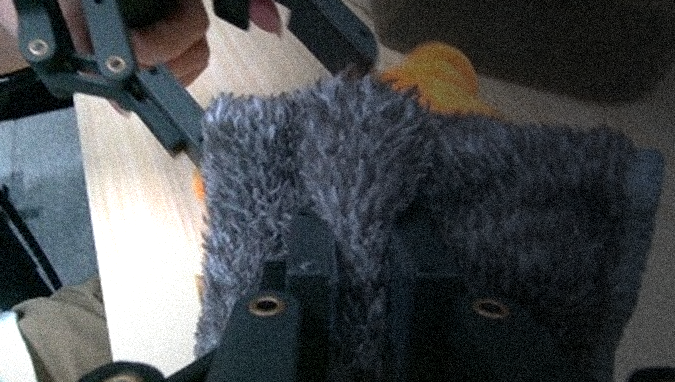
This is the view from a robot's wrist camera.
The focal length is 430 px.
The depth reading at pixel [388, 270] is 0.085 meters.
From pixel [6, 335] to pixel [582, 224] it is 0.378 meters.
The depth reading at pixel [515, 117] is 0.285 meters.
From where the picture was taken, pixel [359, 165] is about 0.083 meters away.
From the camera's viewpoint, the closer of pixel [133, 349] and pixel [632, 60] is pixel [133, 349].
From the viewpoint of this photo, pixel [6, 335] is 0.300 meters away.
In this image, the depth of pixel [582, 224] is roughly 0.085 meters.
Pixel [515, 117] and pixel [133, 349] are 0.263 meters apart.
